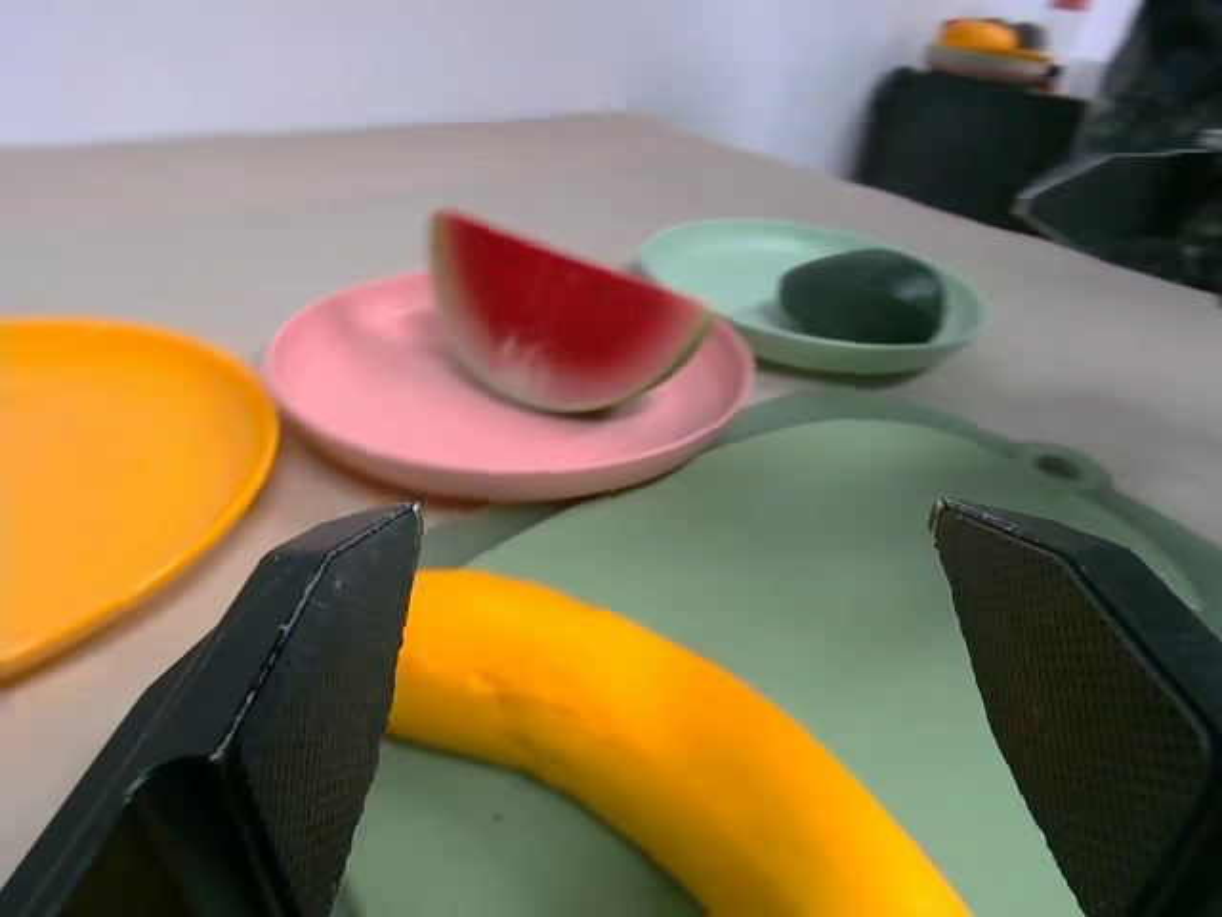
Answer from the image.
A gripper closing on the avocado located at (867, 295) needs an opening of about 1.9 inches.
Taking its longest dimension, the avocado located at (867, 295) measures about 3.2 inches.
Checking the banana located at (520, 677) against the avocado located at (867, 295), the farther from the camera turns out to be the avocado.
